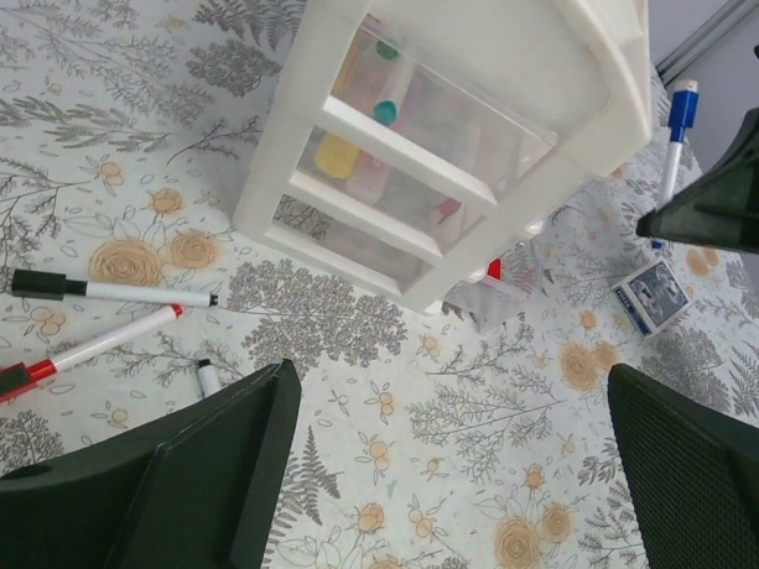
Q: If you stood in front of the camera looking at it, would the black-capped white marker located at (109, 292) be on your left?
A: no
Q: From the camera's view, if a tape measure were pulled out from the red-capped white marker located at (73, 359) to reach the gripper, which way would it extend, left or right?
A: right
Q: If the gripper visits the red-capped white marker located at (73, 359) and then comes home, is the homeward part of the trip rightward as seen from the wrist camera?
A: yes
